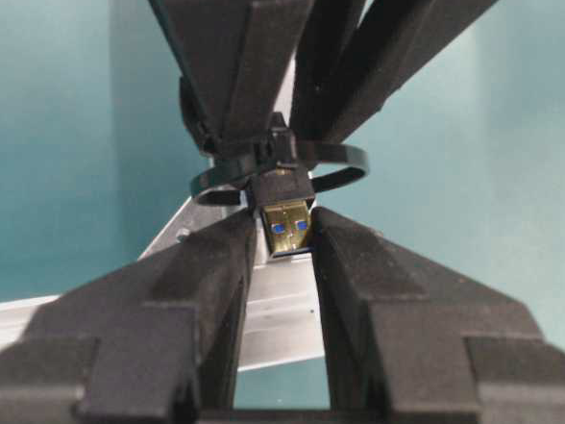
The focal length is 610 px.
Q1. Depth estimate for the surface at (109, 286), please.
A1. Maybe 95 millimeters.

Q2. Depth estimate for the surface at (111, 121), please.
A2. Maybe 208 millimeters.

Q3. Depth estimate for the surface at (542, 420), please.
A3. Maybe 62 millimeters.

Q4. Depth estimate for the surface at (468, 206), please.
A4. Maybe 228 millimeters.

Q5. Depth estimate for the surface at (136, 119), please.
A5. Maybe 209 millimeters.

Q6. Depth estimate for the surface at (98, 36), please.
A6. Maybe 211 millimeters.

